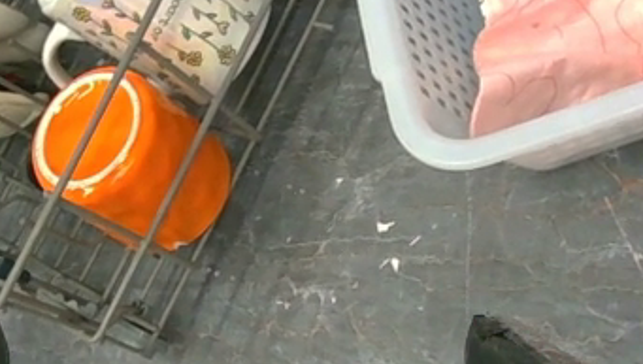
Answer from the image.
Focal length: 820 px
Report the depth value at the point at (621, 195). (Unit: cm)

42.7 centimetres

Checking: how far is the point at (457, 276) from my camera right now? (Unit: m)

0.450 metres

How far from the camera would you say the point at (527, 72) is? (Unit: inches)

16.0 inches

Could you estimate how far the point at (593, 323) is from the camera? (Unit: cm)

40.8 centimetres

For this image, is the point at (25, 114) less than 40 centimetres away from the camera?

no

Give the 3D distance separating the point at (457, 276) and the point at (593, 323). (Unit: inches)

2.9 inches

